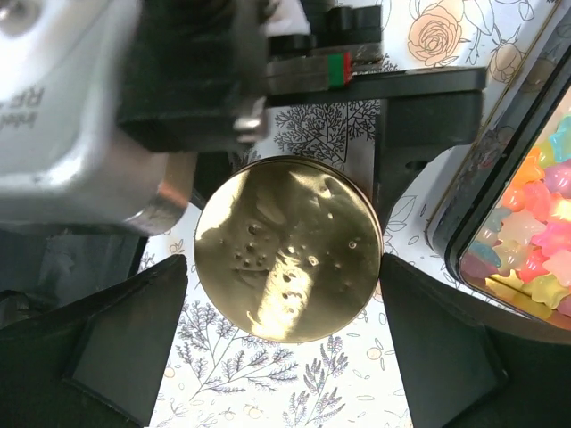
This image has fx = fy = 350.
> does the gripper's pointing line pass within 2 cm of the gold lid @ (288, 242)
yes
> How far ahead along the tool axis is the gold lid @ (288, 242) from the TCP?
approximately 0.006 m
